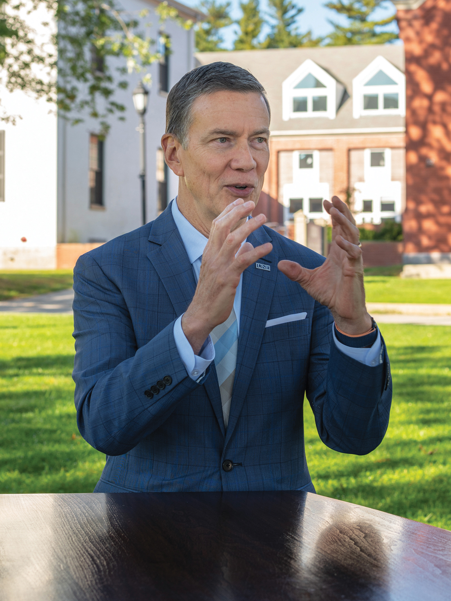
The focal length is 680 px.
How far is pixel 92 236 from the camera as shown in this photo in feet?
74.2

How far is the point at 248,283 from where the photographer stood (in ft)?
6.65

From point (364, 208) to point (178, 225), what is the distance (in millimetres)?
33965

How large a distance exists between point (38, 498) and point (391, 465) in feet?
11.4

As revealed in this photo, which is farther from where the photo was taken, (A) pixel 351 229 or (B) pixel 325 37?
(B) pixel 325 37

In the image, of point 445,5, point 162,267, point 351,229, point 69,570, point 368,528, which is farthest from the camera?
point 445,5

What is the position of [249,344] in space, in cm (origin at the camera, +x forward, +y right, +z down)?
(190, 7, 12)

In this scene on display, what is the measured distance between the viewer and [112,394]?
1652 millimetres

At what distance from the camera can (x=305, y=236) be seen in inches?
681

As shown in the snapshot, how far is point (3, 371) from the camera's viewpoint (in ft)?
23.5

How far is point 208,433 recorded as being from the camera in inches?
72.2

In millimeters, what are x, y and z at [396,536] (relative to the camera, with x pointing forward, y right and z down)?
(1325, 333, 460)

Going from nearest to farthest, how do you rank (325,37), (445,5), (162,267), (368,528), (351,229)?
(368,528), (351,229), (162,267), (445,5), (325,37)

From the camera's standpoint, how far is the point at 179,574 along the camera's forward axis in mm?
1124

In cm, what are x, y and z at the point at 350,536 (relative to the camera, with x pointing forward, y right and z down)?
(132, 24, 46)

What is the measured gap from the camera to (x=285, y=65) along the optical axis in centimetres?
3728

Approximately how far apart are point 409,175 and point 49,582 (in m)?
23.9

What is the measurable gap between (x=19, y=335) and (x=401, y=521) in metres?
8.63

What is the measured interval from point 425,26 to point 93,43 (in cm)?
1356

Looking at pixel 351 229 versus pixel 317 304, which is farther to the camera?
pixel 317 304

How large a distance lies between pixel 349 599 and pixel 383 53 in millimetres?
38580

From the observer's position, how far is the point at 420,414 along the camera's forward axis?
5703 millimetres
